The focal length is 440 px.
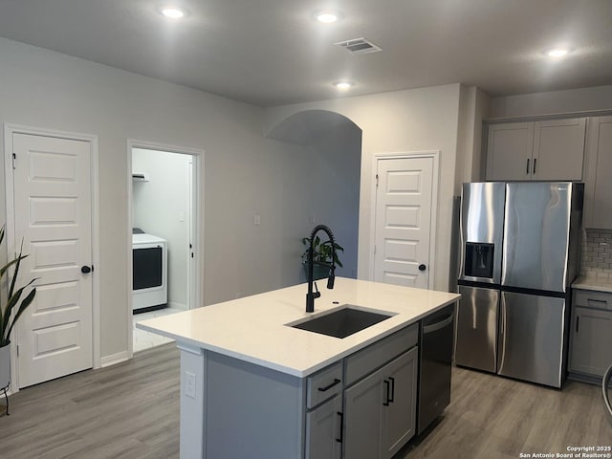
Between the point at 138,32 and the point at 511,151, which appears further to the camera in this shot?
the point at 511,151

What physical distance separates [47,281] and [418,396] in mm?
2951

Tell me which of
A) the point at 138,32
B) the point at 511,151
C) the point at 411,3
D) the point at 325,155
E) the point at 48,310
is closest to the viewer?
the point at 411,3

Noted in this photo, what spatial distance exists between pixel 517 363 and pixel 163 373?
121 inches

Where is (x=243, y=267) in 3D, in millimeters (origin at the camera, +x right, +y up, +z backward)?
(-759, -458, -5340)

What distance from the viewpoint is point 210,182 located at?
4.84 m

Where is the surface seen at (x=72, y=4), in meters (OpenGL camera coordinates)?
(-1.37, 1.32, -2.59)

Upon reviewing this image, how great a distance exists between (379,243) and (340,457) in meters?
2.83

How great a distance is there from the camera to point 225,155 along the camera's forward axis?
500 centimetres

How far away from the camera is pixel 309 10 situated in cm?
259

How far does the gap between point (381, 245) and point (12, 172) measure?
3.29m

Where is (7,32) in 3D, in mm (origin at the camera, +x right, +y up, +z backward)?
(-2089, 1374, -3082)

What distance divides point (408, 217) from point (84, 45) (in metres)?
3.17

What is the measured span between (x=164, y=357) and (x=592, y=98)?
15.3ft

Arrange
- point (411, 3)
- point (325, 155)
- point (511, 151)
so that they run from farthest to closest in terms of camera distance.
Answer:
1. point (325, 155)
2. point (511, 151)
3. point (411, 3)

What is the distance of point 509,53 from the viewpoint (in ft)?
10.6

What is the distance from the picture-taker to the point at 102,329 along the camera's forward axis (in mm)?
3930

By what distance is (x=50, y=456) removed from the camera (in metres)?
2.57

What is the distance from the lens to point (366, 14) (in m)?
2.62

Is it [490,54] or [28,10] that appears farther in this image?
[490,54]

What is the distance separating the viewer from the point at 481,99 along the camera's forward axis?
14.2 ft

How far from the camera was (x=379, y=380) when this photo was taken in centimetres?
225
